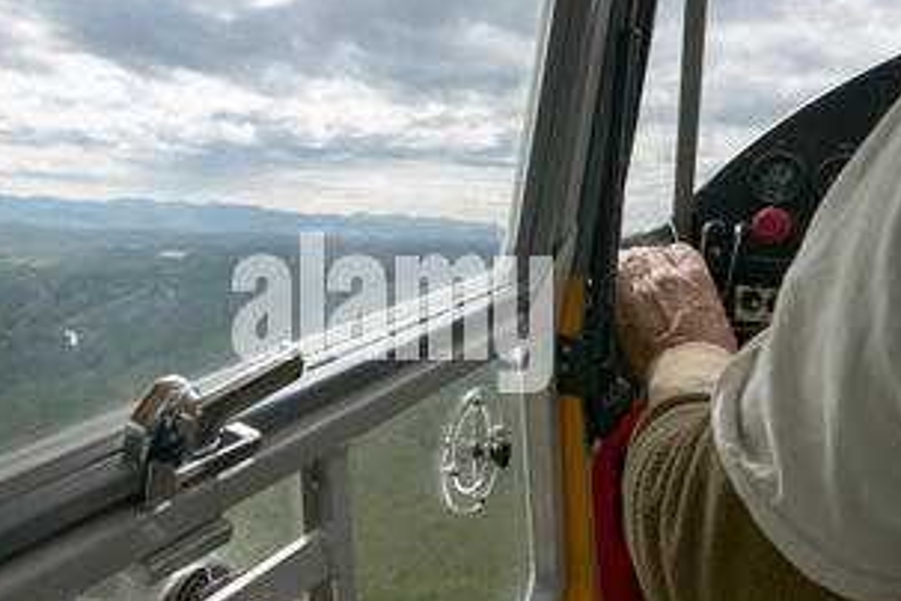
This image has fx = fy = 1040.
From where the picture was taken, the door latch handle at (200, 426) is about 20.3 inches away.
